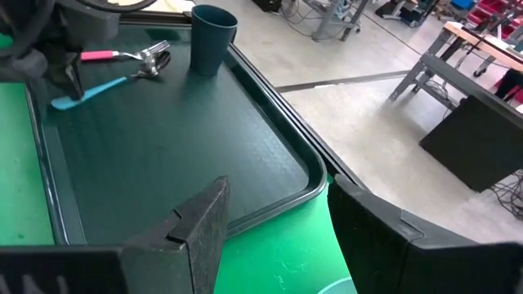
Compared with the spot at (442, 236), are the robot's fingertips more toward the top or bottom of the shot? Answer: Top
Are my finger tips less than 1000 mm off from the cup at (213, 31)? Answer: Yes
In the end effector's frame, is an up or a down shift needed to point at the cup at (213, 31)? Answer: Up
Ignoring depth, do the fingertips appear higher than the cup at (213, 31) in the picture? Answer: No
